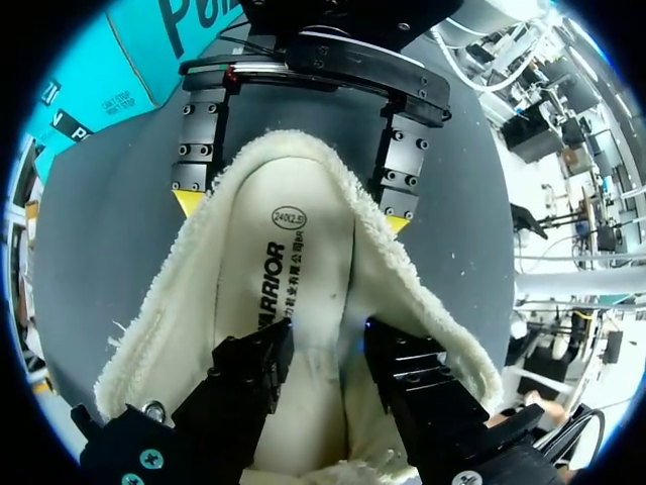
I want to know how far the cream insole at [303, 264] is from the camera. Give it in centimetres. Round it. roughly 10 centimetres
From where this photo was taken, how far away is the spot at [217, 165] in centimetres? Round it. roughly 9 centimetres
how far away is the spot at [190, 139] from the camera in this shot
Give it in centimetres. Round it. roughly 7 centimetres
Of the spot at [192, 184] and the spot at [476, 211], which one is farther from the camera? the spot at [476, 211]
